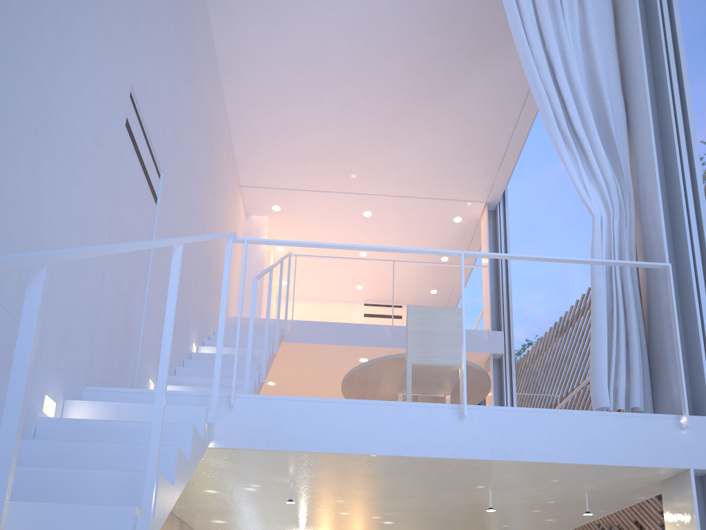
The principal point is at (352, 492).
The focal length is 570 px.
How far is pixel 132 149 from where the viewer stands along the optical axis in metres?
1.91

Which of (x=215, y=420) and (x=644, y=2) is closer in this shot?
(x=215, y=420)

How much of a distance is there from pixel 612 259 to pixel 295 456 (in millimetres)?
1281

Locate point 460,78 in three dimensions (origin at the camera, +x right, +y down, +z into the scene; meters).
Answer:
(0.60, -2.30, 3.14)

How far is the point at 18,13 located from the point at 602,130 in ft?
6.22

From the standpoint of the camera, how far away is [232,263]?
3783 mm

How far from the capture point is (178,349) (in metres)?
2.55

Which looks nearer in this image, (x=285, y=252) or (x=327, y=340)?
(x=327, y=340)

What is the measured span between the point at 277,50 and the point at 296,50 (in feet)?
0.34

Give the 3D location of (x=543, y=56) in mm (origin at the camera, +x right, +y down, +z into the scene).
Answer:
(708, -1619, 2107)

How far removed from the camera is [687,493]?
165 centimetres

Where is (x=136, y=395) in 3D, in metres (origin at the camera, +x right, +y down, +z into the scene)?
(-0.61, -0.28, 1.60)

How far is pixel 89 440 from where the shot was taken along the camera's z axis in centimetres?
134

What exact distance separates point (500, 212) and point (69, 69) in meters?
3.27

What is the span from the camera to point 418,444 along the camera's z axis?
161cm

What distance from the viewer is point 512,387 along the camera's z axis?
372cm

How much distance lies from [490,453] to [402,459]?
0.25 metres

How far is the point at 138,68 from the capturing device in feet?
6.28

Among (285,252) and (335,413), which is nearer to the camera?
(335,413)

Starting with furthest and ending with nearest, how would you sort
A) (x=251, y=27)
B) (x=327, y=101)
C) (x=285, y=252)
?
(x=285, y=252) > (x=327, y=101) > (x=251, y=27)

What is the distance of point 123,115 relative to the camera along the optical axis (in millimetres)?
1798

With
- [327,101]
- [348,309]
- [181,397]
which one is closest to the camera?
[181,397]

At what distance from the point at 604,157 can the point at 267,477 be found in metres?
1.64
